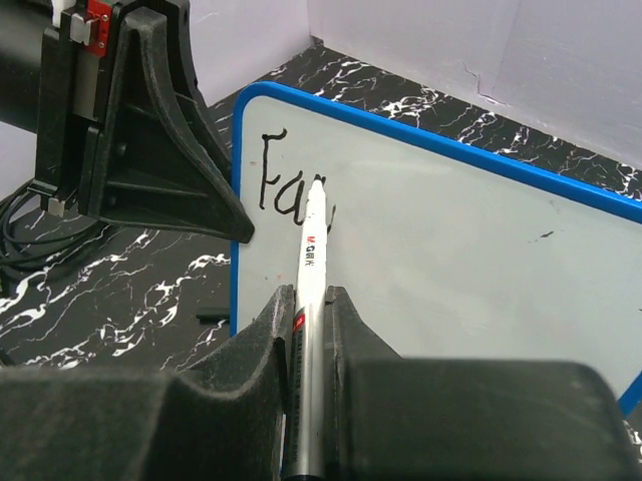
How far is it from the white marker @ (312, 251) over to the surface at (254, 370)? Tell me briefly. About 8.4cm, straight-line.
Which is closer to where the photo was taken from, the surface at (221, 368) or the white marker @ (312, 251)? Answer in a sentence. The surface at (221, 368) is the nearer one.
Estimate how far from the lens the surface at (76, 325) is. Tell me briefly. Maybe 47.6cm.
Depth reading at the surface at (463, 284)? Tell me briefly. Roughly 19.5cm.
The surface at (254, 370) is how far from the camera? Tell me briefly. 7.7cm or so.
